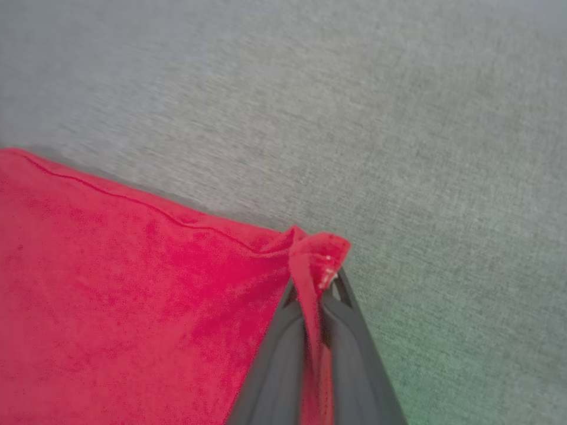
whether the spot at pixel (224, 296) is farther from the viewer than the spot at pixel (432, 41)
Yes or no?
No.
Of the spot at pixel (342, 40) and the spot at pixel (445, 234), which is a longer way from the camera? Reply in plain English.
The more distant is the spot at pixel (342, 40).
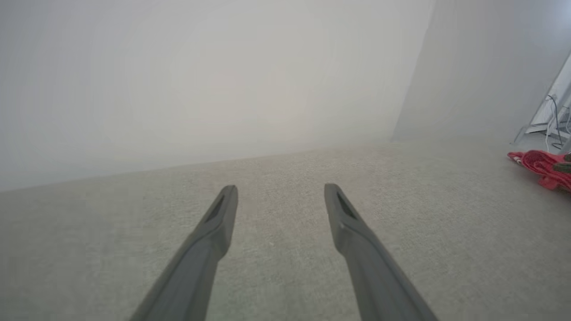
whether the spot at pixel (152, 239) is farther from the viewer than the spot at pixel (183, 53)
Yes or no?
No.
Of the spot at pixel (382, 257) and the spot at pixel (293, 166), which is a longer way from the camera? Reply in plain English.
The more distant is the spot at pixel (293, 166).
